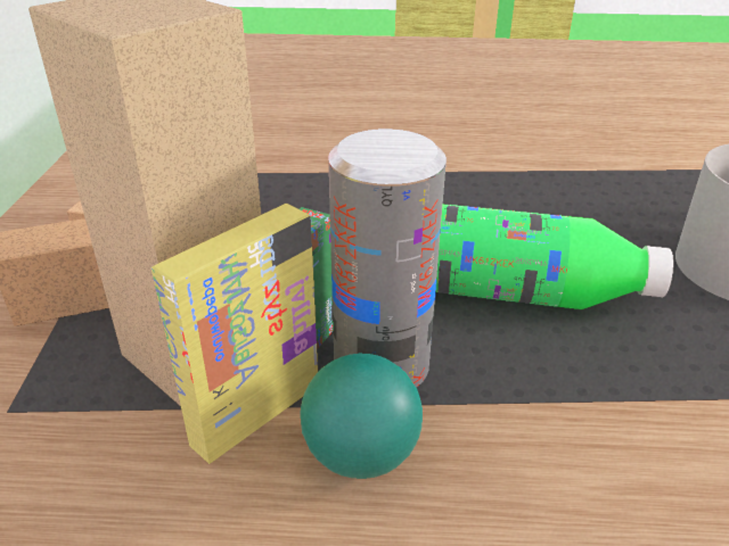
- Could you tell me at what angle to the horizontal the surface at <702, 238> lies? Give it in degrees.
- 89 deg
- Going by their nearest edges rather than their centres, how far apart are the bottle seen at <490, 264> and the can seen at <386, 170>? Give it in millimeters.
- 34 mm
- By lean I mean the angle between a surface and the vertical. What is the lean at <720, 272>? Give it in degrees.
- 1 deg
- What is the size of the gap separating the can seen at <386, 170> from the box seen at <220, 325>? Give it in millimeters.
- 11 mm
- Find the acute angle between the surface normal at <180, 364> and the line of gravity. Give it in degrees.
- 90 deg
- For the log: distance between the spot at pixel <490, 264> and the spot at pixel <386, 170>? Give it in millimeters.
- 137 mm
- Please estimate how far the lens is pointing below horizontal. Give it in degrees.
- 35 deg
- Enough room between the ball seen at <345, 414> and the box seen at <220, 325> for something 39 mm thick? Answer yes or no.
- no
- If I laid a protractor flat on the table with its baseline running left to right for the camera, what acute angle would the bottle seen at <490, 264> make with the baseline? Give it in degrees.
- 11 deg
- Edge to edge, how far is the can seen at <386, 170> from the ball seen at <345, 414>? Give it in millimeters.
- 7 mm
